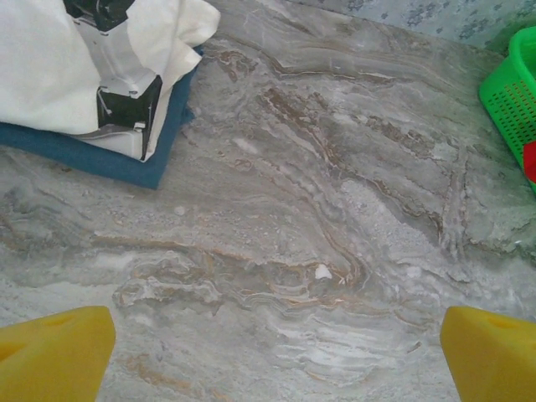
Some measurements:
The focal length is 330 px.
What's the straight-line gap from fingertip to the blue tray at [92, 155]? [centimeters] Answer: ~27.4 cm
